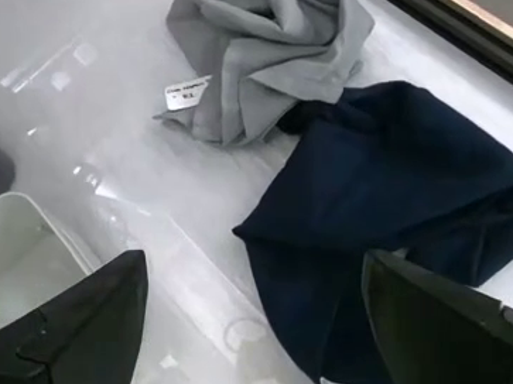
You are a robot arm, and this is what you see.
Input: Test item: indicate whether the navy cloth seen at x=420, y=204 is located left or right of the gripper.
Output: Right, judging by the image.
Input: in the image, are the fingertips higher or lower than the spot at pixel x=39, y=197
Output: The fingertips are lower in the image.
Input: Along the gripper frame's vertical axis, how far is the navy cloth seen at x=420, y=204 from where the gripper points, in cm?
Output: The gripper should go 5.5 centimeters down.
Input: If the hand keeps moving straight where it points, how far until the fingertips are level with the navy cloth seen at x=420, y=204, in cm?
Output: Approximately 17.5 centimeters.
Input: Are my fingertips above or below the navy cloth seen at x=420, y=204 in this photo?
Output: The fingertips appear below the navy cloth seen at x=420, y=204 in the photo.
